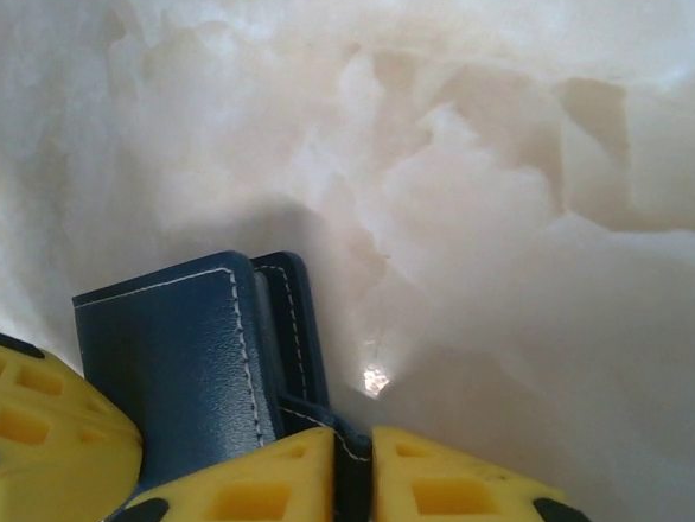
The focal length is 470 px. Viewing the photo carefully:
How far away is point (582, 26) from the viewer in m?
0.073

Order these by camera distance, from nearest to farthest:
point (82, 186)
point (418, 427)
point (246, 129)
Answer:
point (418, 427) → point (246, 129) → point (82, 186)

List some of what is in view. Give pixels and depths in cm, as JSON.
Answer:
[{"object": "card holder", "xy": [195, 351], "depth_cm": 10.1}]

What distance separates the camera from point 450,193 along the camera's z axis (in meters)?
0.086

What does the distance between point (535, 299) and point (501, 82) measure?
0.038 metres

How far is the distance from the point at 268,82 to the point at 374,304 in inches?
2.22

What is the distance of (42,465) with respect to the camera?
0.291 ft

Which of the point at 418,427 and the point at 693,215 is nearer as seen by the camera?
the point at 693,215

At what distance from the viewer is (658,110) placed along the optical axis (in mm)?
68

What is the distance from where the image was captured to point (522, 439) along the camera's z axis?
0.080 meters

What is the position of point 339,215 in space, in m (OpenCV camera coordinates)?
(-0.002, -0.010, 0.099)

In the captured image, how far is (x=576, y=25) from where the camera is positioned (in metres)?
0.074

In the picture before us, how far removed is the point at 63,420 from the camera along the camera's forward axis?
0.102 metres

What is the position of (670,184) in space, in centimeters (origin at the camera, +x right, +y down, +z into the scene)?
(4.7, -1.1, 6.8)

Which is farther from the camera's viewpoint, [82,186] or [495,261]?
[82,186]

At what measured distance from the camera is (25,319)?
176mm

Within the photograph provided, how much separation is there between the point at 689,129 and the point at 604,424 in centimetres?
4.6

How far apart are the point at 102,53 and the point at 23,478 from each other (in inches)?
4.70
